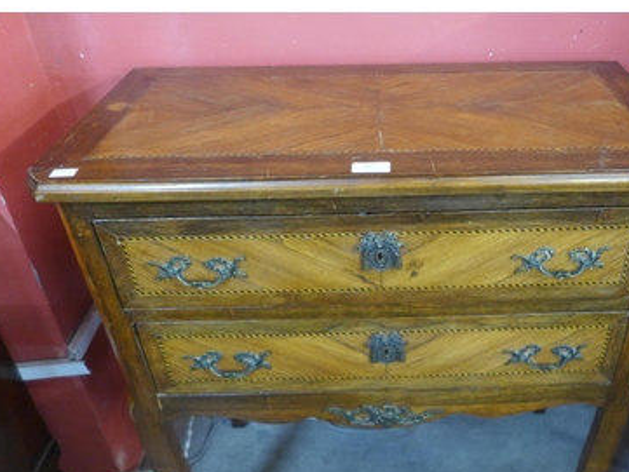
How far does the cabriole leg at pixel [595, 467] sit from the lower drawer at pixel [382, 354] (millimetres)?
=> 408 millimetres
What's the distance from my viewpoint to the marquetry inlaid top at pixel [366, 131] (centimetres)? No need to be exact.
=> 106 centimetres
